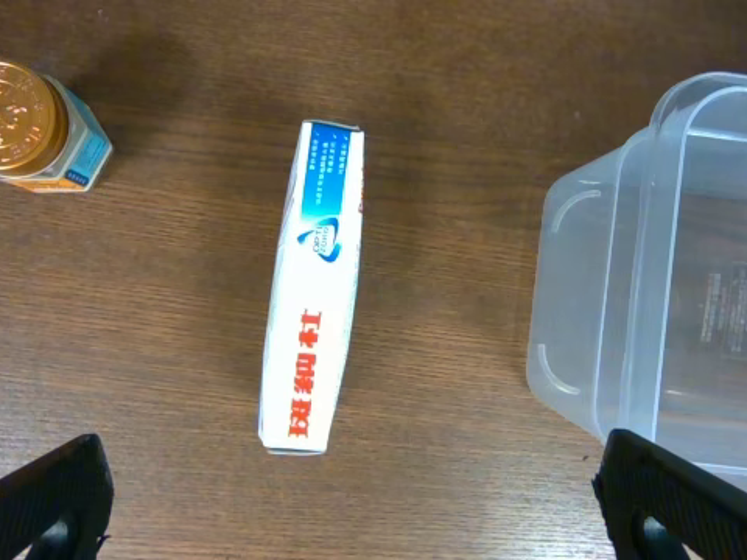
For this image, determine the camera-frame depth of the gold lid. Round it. Around 17 cm.
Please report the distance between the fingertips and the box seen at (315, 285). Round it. Around 10 cm.
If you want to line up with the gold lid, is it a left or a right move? Left.
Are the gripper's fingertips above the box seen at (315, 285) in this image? No.
